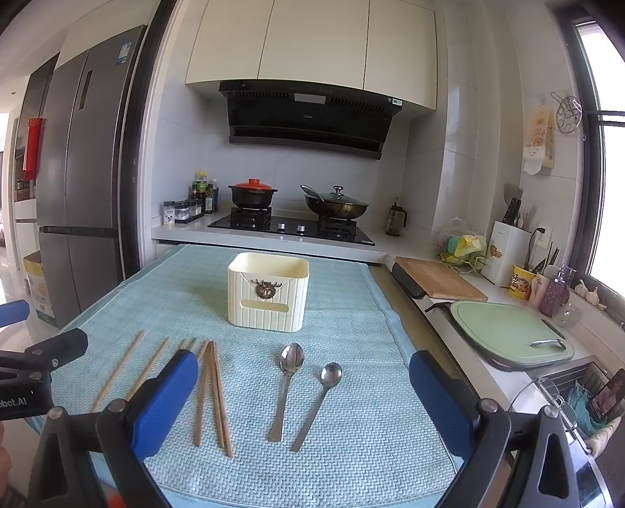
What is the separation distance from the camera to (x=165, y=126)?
3.022 feet

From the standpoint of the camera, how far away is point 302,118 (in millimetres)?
1237

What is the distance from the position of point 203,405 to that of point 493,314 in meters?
0.676

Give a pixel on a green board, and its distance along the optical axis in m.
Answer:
(506,332), 0.448 m

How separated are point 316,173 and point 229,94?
0.686m

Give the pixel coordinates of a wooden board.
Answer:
(439,278)

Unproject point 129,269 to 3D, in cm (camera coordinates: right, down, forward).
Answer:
(-82.9, 5.3, 95.2)

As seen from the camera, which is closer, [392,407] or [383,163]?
[392,407]

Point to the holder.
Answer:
(269, 292)

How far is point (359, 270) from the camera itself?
94.3 centimetres

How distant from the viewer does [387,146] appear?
1437 millimetres

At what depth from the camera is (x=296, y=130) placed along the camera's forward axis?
1293mm

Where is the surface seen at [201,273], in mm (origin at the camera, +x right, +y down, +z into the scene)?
(-339, 56, 734)

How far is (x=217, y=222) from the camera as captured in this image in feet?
3.773

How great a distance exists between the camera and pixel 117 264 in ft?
3.105

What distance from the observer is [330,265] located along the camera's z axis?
96.1cm

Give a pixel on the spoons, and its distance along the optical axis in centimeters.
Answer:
(290, 362), 40.5 centimeters

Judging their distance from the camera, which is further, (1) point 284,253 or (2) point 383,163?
(2) point 383,163

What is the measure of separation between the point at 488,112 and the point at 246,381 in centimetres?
134.9

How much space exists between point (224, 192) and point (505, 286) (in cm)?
156.9

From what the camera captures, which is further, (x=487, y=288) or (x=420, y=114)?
(x=420, y=114)
